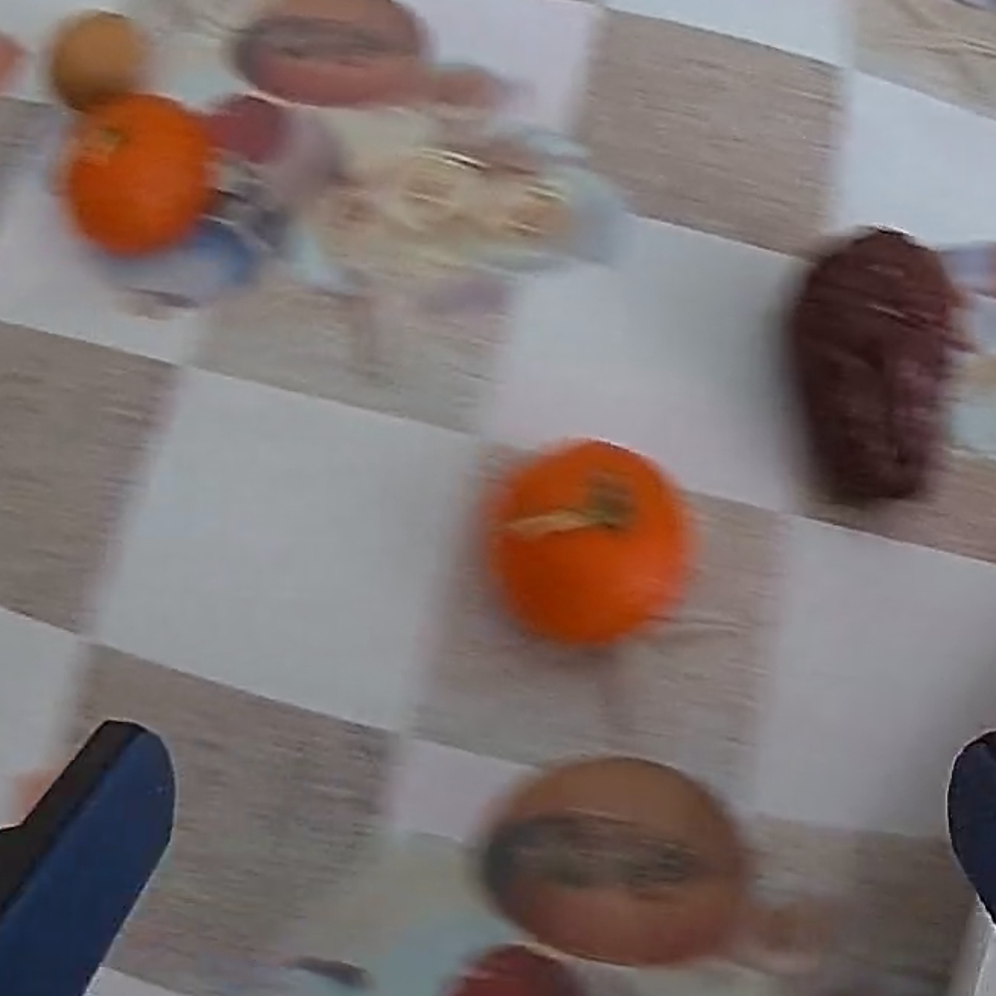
**Question:** Before the grasp: does the orange fit within a 2.7 cm grip aperture? Format: JSON
**Answer:** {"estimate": false}

